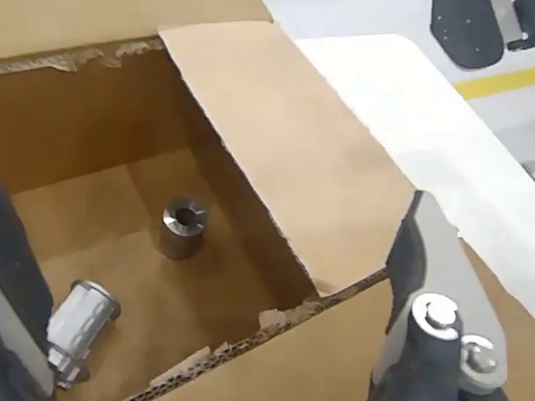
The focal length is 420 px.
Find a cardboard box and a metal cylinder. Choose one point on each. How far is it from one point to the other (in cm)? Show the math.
Cardboard box: at (115, 73), depth ≈ 34.1 cm
Metal cylinder: at (182, 222), depth ≈ 37.7 cm
Offset in the image plane ≈ 13.6 cm
Depth offset = 37.7 − 34.1 = 3.6 cm
Distance = √(offset in the image plane² + depth offset²) = √(13.6² + 3.6²) = 14.1 cm
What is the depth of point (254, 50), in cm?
34.7
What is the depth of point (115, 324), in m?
0.353
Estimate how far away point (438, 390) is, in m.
0.075
